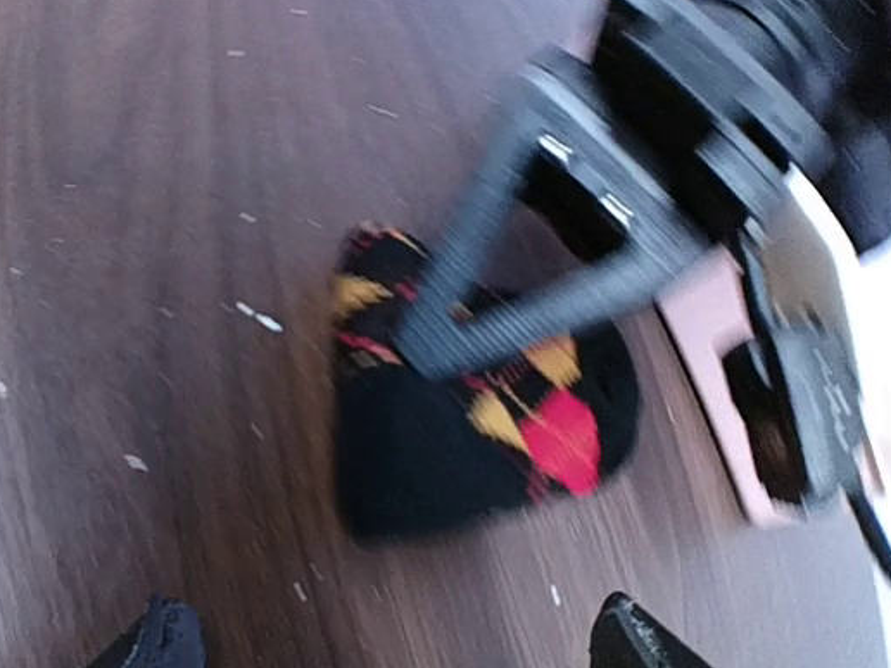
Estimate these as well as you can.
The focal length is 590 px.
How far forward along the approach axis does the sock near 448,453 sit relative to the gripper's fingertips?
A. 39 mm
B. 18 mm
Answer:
A
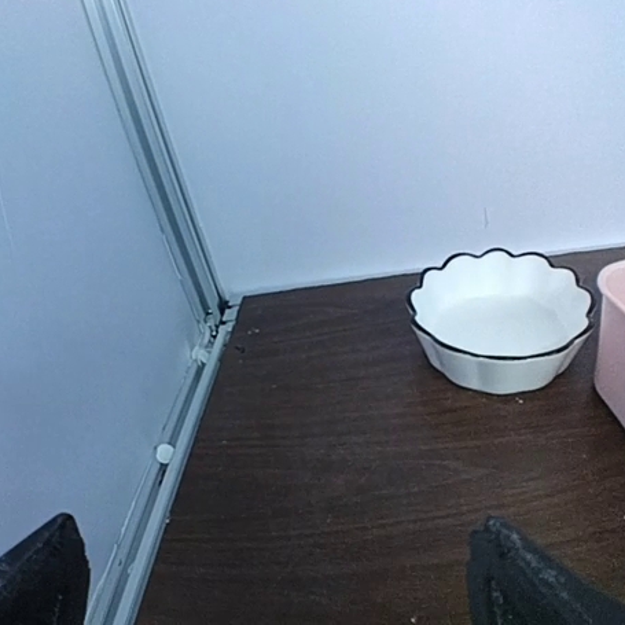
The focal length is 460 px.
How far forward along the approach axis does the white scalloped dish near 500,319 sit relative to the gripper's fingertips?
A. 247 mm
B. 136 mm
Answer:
A
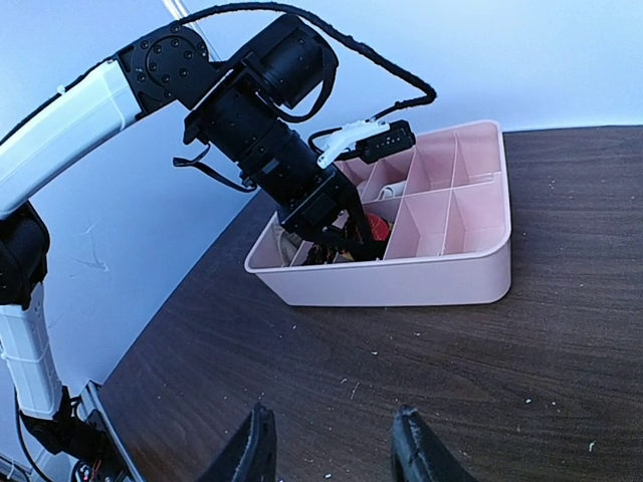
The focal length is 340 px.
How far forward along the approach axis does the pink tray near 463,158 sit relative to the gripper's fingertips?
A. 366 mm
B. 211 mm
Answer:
A
